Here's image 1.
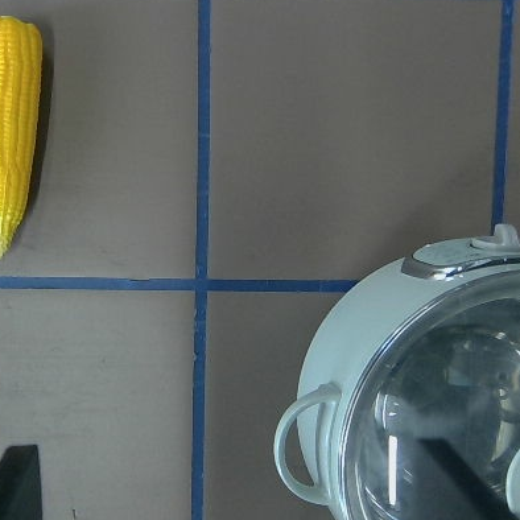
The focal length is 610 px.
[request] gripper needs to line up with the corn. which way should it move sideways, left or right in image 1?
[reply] left
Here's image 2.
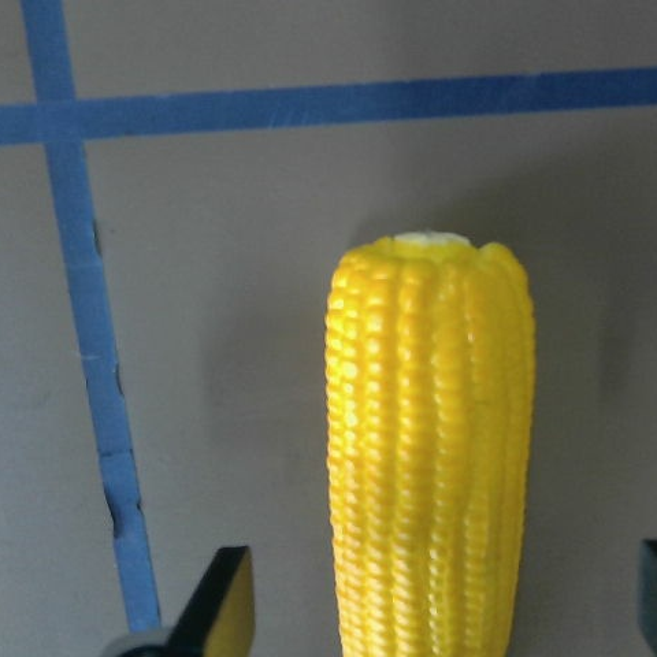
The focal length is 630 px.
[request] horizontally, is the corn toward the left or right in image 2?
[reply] right
